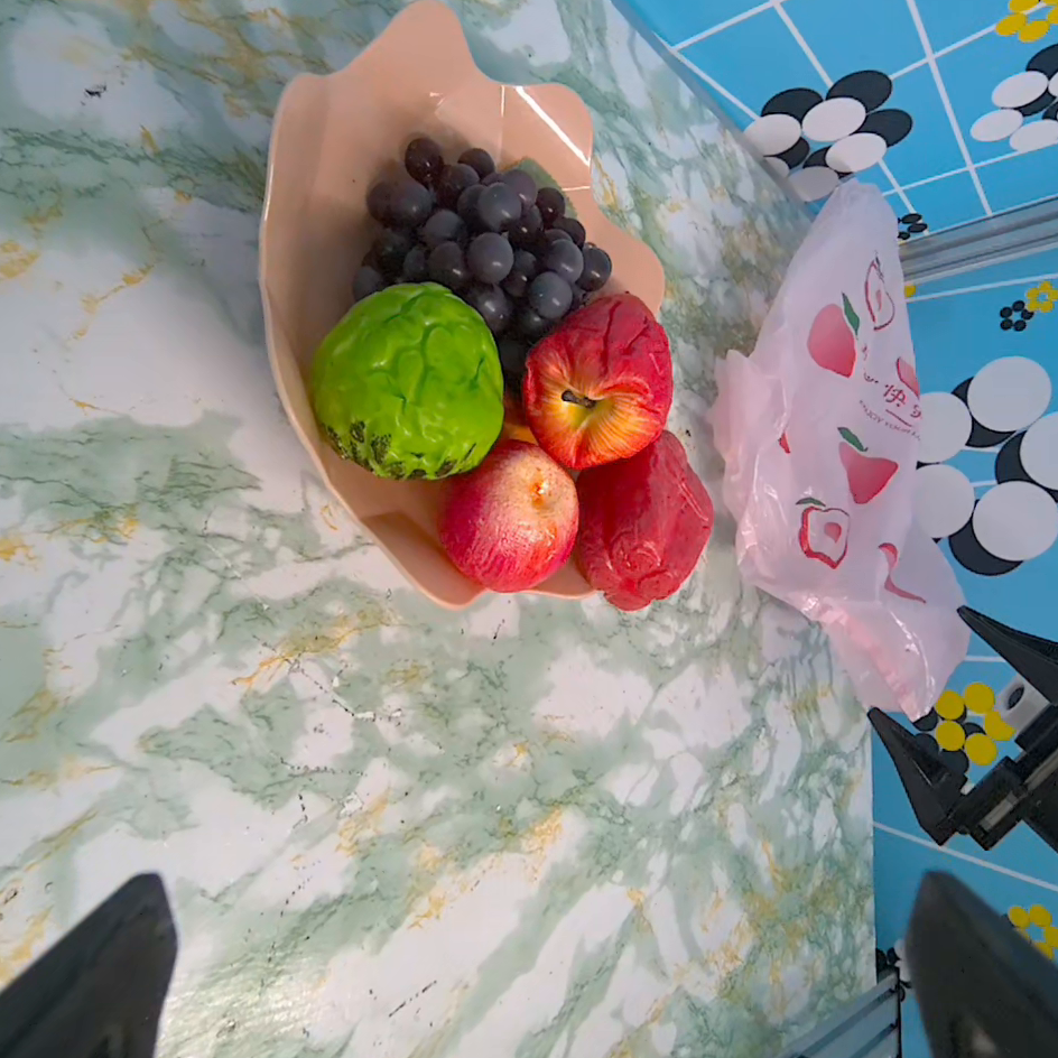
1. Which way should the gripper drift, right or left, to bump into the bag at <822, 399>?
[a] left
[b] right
b
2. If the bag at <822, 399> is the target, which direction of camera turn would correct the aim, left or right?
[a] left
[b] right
b
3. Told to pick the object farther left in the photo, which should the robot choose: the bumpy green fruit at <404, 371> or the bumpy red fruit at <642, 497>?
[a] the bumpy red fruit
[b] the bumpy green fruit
b
